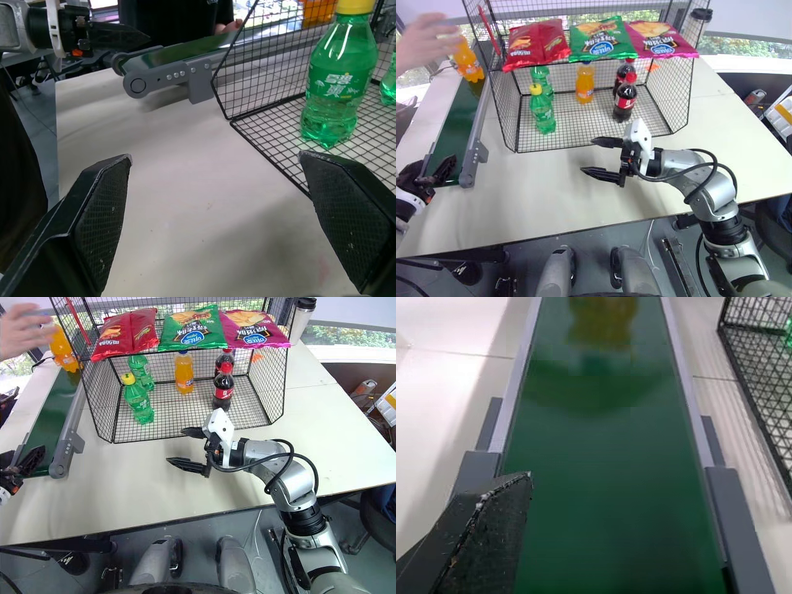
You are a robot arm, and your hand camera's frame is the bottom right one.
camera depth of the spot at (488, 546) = 7.5 centimeters
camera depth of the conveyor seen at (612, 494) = 15.1 centimeters
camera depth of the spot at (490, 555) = 7.6 centimeters
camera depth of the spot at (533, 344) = 21.8 centimeters
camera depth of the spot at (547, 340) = 22.2 centimeters
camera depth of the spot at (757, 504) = 22.8 centimeters
